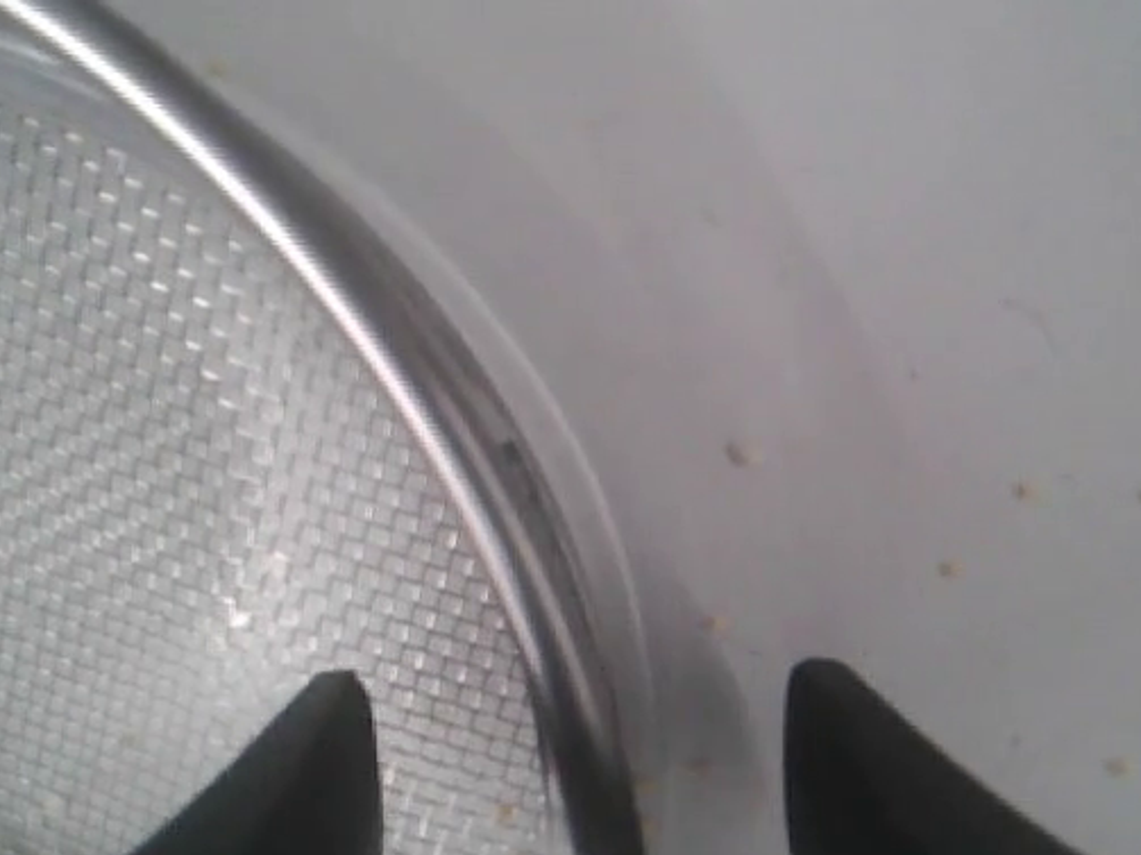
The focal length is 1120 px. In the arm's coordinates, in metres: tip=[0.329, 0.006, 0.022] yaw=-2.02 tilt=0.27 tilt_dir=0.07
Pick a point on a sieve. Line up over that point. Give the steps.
Sieve: pixel (178, 463)
Going straight down, the gripper lands at: (564, 775)
Gap right in the image ~ -0.051 m
Gap up in the image ~ 0.033 m
Image right, in the arm's axes = (cos(yaw), sin(yaw)) = (cos(-2.02), sin(-2.02)) = (-0.434, -0.901)
Image up, in the arm's axes = (-sin(yaw), cos(yaw)) = (0.901, -0.434)
Move = gap right * image right + gap up * image up = -0.051 * (-0.434, -0.901) + 0.033 * (0.901, -0.434) = (0.052, 0.032) m
Goal = tip + move = (0.329, 0.006) + (0.052, 0.032) = (0.381, 0.038) m
Length of the move = sqrt(0.052**2 + 0.032**2) = 0.061 m
Lined up to begin with (within 0.02 m)? 0.061 >= 0.02, so no
